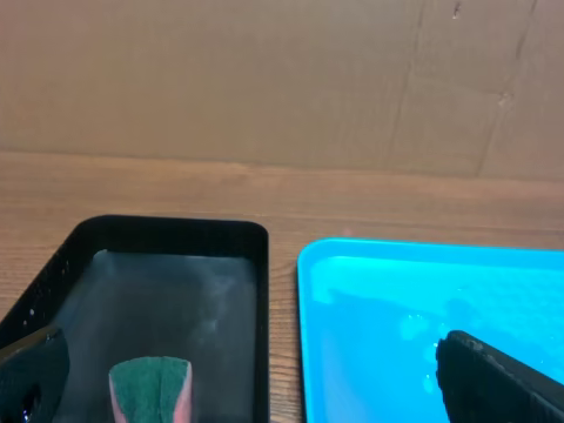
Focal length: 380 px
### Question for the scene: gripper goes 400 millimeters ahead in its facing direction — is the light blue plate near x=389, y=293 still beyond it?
No

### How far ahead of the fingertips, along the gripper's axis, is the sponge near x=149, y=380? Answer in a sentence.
Moving straight along its axis, the tool tip reaches the level of the sponge near x=149, y=380 after 9.7 centimeters.

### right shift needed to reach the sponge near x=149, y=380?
No

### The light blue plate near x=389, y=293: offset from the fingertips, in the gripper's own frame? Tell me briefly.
Shift 12.8 centimeters right, 15.4 centimeters down and 21.9 centimeters forward.

